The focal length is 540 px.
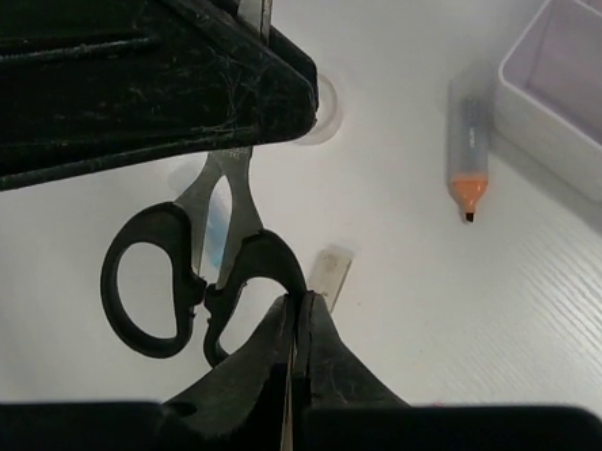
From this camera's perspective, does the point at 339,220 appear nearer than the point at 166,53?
No

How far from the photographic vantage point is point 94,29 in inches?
4.02

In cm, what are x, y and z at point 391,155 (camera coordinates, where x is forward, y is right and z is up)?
(37.0, 6.2, 4.9)

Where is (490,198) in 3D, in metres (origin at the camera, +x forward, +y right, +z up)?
(0.346, 0.124, 0.018)

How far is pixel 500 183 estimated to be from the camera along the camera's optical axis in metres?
0.35

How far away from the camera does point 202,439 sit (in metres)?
0.04

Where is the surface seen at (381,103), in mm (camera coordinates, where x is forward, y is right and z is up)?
(380, 57, 86)

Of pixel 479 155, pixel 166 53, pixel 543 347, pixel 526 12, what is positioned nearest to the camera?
pixel 166 53

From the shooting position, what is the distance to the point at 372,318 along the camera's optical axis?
1.146ft

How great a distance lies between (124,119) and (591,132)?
12.61 inches

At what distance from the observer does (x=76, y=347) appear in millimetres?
402

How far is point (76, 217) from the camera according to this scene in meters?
0.43

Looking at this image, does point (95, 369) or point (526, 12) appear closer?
point (526, 12)

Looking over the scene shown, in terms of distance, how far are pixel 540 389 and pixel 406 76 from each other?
22.6cm

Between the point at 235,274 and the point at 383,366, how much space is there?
0.23 metres

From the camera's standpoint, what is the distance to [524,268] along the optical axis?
1.086 ft

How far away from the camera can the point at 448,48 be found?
376 millimetres

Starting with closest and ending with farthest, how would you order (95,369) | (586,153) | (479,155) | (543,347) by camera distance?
(586,153), (543,347), (479,155), (95,369)

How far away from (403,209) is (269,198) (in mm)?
96

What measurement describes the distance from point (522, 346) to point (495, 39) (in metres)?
0.21

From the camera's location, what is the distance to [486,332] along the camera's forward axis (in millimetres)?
329

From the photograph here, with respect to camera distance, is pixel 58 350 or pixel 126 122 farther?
pixel 58 350

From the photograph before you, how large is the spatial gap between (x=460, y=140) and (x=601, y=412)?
0.19 m
